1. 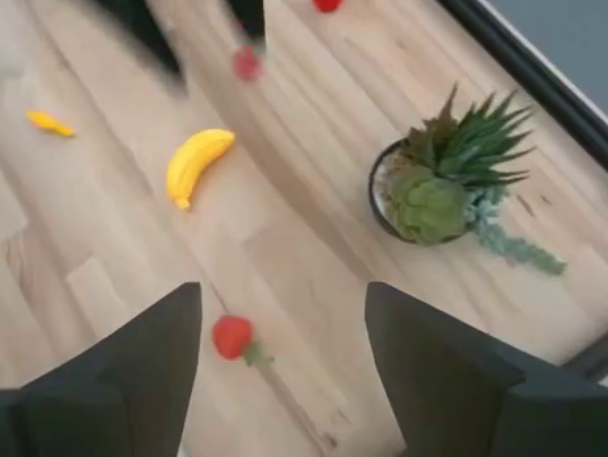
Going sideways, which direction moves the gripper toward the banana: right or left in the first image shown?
Left
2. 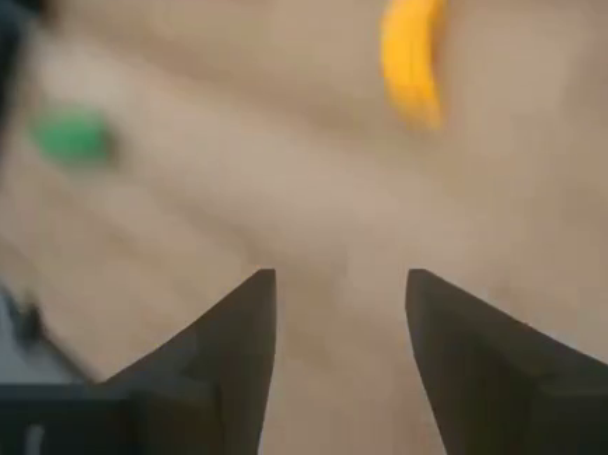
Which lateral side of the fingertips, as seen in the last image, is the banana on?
Right
